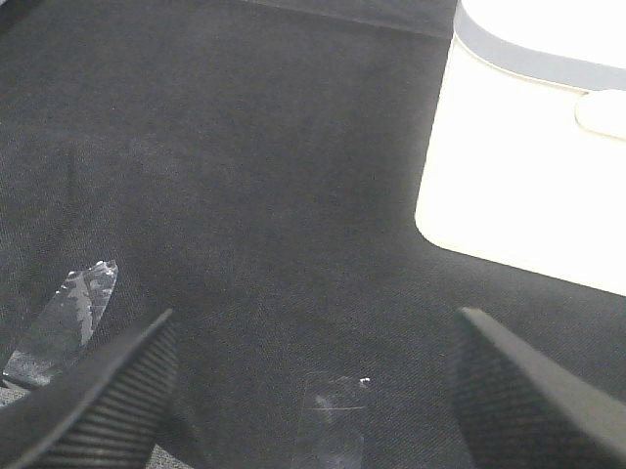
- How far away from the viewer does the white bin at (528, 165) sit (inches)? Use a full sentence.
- Judging by eye, the white bin at (528, 165) is 13.3 inches from the camera.
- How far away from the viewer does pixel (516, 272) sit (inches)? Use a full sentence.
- Judging by eye, pixel (516, 272) is 17.1 inches from the camera.
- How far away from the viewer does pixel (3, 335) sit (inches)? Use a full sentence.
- Judging by eye, pixel (3, 335) is 14.5 inches from the camera.
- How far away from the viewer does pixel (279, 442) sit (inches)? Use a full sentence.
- Judging by eye, pixel (279, 442) is 13.2 inches from the camera.
